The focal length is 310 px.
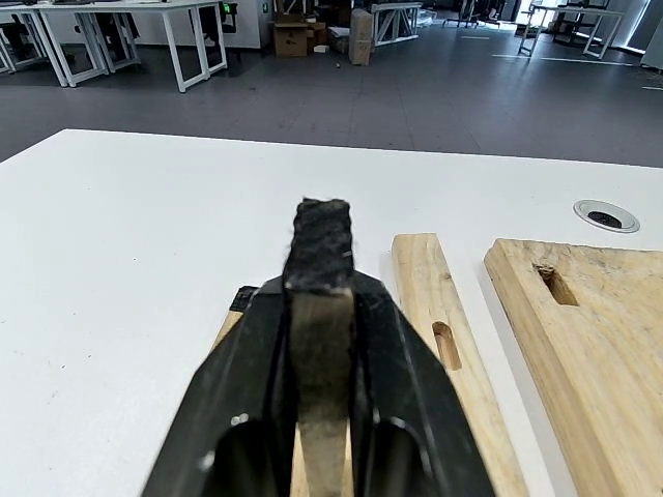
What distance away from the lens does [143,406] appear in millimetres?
164

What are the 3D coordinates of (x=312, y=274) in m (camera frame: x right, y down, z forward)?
(-0.004, 0.002, 0.060)

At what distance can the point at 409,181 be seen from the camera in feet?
1.109

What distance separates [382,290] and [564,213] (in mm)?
313

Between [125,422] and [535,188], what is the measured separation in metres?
0.398

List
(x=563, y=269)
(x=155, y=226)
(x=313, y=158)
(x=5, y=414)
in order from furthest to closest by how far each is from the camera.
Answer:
(x=313, y=158) → (x=155, y=226) → (x=563, y=269) → (x=5, y=414)

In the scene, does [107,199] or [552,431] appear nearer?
[552,431]

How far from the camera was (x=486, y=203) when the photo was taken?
311mm

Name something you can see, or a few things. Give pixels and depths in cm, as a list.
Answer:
- thin wooden crossbar [322,270]: 6.1 cm

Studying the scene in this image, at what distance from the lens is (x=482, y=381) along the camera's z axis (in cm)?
15.5

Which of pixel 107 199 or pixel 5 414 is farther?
pixel 107 199

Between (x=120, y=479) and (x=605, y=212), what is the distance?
42.4cm

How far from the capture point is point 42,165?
0.351m

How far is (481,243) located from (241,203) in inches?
8.65

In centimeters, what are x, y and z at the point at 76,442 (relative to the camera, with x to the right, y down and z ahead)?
(-12.4, 8.6, 15.1)

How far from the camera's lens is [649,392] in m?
0.148

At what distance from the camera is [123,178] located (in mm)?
331

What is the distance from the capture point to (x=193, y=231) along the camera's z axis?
0.883 ft
